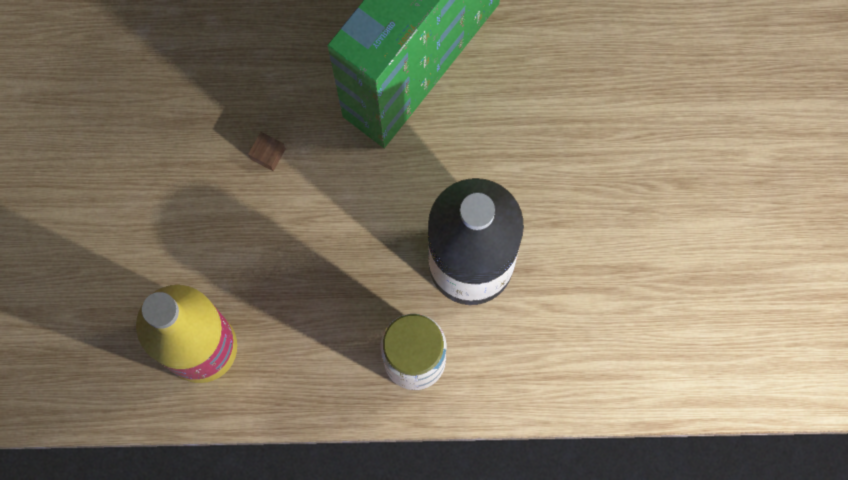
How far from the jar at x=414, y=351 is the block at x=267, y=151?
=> roughly 0.29 metres
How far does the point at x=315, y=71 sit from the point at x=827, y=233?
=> roughly 0.56 metres
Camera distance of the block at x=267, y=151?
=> roughly 1.99 metres
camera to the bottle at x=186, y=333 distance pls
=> roughly 1.76 metres
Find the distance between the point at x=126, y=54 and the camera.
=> roughly 2.04 metres
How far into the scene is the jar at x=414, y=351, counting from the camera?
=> roughly 1.83 metres
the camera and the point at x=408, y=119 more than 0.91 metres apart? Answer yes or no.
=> yes
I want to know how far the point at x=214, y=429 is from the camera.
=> roughly 1.97 metres
